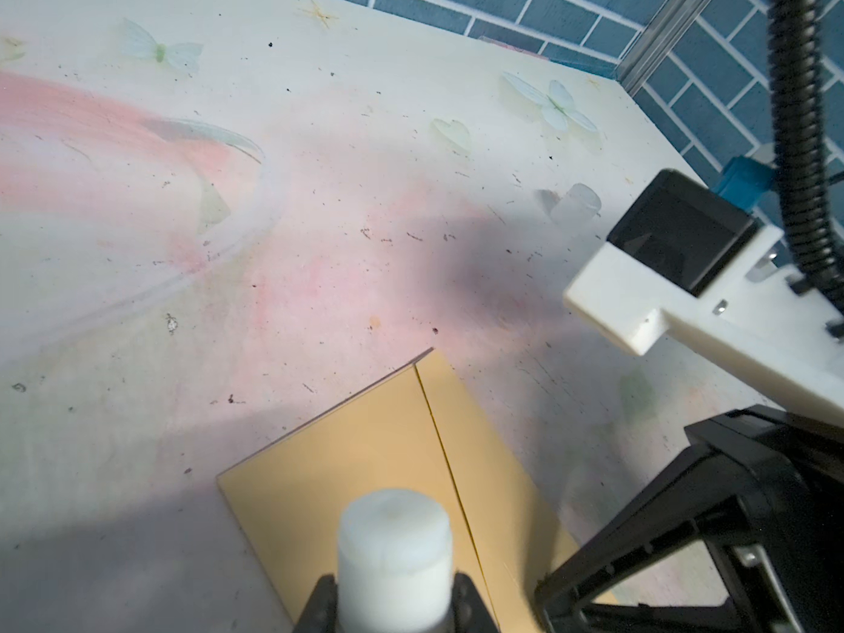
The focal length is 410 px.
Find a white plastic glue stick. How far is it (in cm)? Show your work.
Position in the image: (392, 632)
Endpoints: (338, 587), (451, 587)
Size in the image = 451 − 338 = 113 px
Actual size ≈ 2.2 cm
Distance = focal length × actual size ÷ size in the image = 410 × 2.2 ÷ 113 = 8.0 cm
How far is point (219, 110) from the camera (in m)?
0.223
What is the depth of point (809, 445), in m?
0.123
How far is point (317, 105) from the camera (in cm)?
26.1
